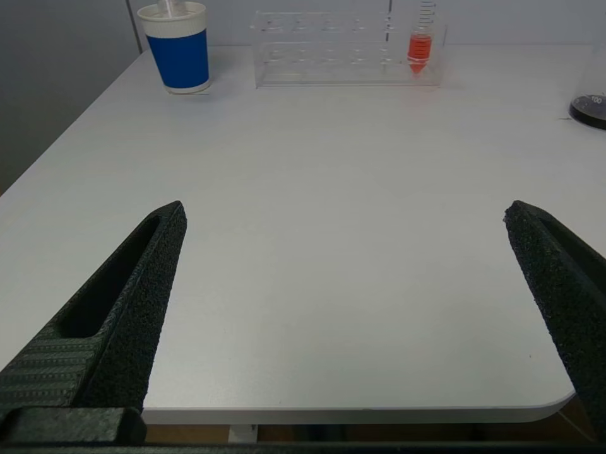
Operator: For this image, determine the depth of the red tube near x=420, y=48.
A: 503mm B: 186mm C: 306mm D: 827mm
Robot: A
Operator: For this image, determine the depth of the surface at x=76, y=159.
A: 412mm B: 840mm C: 202mm
Robot: A
Operator: For this image, determine the depth of the surface at x=149, y=330.
A: 204mm B: 95mm
Robot: B
Operator: For this image, determine the depth of the surface at x=543, y=198.
A: 1070mm B: 728mm C: 337mm D: 496mm
Robot: C
Operator: For this image, determine the depth of the surface at x=67, y=258.
A: 304mm B: 178mm
Robot: A
Operator: For this image, determine the depth of the surface at x=323, y=424.
A: 68mm B: 216mm C: 122mm D: 383mm
Robot: B
Operator: Find the distance between the surface at x=471, y=146 and the camera.
A: 404mm B: 246mm C: 664mm D: 150mm
Robot: A
Operator: Tell me the distance between the surface at x=149, y=330 and the surface at x=323, y=424.
A: 76mm B: 153mm C: 108mm
Robot: B
